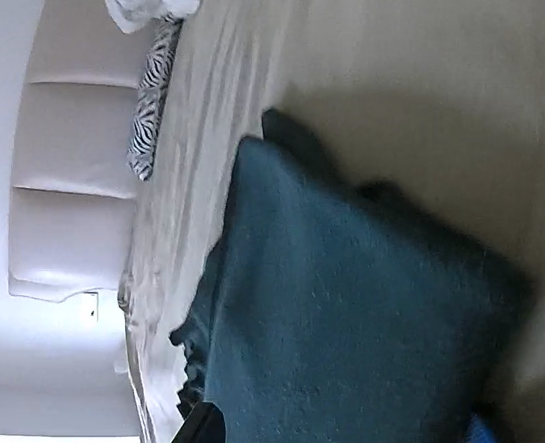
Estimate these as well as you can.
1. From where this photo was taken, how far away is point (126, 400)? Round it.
Roughly 218 centimeters from the viewpoint.
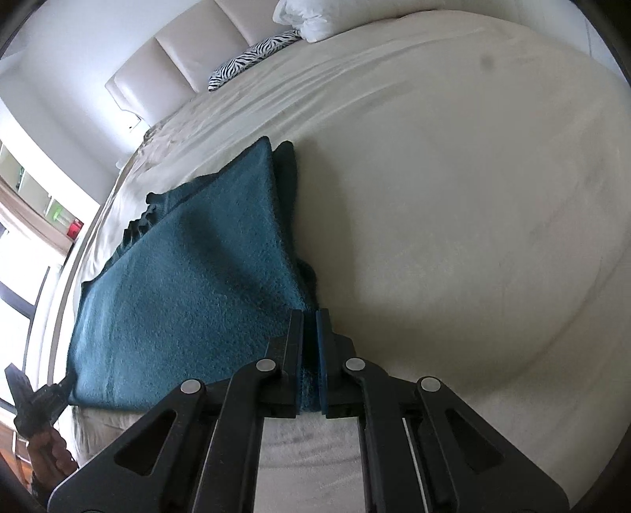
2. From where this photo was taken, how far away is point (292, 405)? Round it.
Roughly 7 centimeters from the viewpoint.
